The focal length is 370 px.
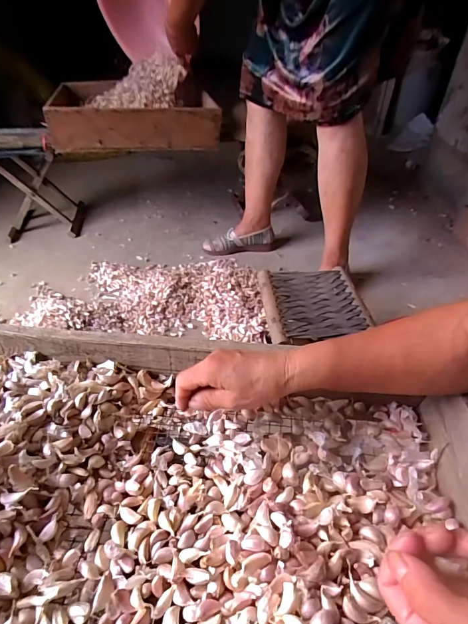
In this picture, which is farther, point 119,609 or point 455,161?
point 455,161

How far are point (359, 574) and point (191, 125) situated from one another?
4.212ft

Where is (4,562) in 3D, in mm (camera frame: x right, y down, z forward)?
(-182, 199, 261)

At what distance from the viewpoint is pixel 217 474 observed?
1.101ft

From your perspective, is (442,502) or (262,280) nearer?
(442,502)

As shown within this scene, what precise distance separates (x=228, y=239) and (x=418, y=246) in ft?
2.470

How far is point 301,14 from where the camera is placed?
102.9 cm

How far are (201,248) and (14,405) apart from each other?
112.8 cm

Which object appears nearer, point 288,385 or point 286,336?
point 288,385

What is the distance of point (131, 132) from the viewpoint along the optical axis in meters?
1.234

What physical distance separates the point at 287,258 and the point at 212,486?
1.192 meters

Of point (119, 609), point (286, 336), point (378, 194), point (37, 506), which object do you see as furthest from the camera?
point (378, 194)

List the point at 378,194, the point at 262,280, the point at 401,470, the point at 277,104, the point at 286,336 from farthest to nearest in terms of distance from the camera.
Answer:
the point at 378,194 → the point at 277,104 → the point at 262,280 → the point at 286,336 → the point at 401,470

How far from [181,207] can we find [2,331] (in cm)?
151.3

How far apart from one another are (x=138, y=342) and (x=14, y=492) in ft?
0.603

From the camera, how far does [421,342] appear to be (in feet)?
1.040

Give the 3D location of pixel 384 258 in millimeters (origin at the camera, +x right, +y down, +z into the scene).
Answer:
(546, -179, 1441)

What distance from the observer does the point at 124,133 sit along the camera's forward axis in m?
1.230

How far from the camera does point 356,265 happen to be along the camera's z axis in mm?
1360

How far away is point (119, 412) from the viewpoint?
387 mm

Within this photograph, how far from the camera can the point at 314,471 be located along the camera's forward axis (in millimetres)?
337

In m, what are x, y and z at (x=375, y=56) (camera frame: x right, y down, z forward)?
(0.319, -0.571, 0.972)

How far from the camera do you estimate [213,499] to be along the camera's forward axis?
0.315 meters
